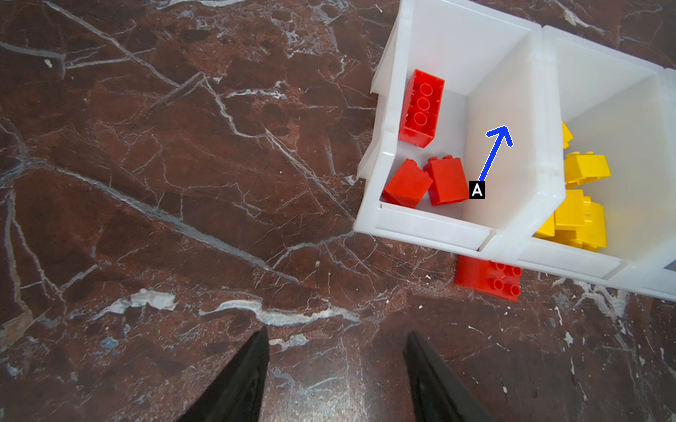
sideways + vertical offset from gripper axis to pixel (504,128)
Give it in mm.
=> right by 145 mm and up by 55 mm
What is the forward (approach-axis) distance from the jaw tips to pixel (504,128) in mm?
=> 146 mm
